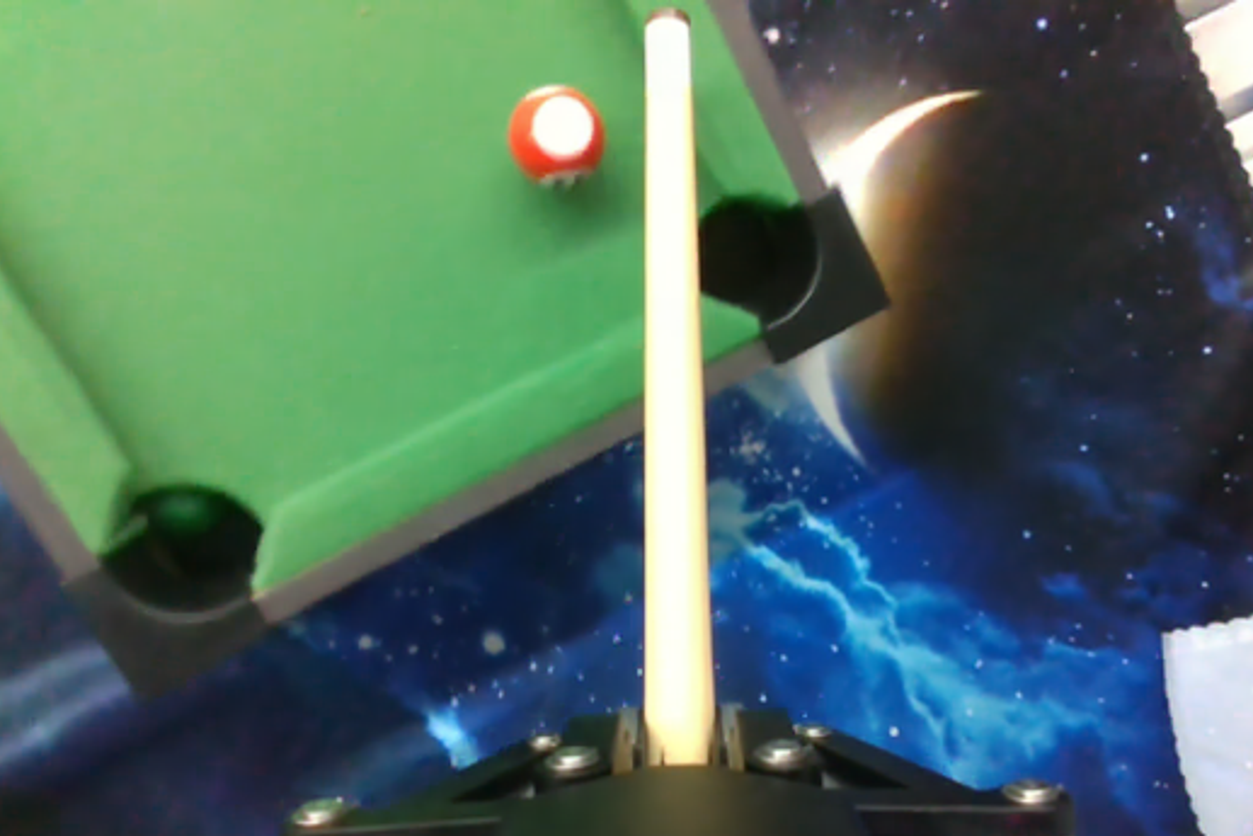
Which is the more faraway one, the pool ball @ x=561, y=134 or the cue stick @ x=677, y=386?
That's the pool ball.
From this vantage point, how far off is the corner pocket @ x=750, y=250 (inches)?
12.9 in, roughly.
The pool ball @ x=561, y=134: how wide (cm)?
Somewhere near 2.4 cm.
